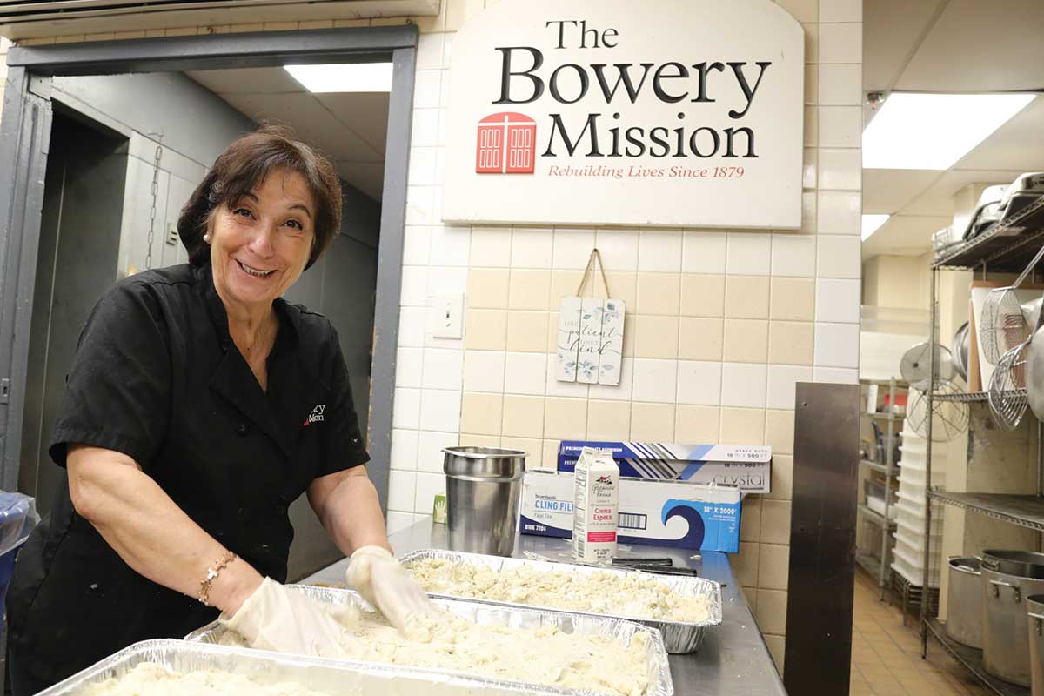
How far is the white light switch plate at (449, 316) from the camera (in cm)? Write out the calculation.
Endpoints: (447, 293), (447, 339)
Actual size ≈ 14.9 cm
Size in pixels = 339 - 293 = 46 px
Focal length ≈ 740 px
Distance = focal length * actual size / size in pixels = 740 * 14.9 / 46 = 239.7 cm
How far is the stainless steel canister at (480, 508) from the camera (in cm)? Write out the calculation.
Endpoints: (484, 446), (484, 554)
Actual size ≈ 25.1 cm
Size in pixels = 554 - 446 = 108 px
Distance = focal length * actual size / size in pixels = 740 * 25.1 / 108 = 172.0 cm
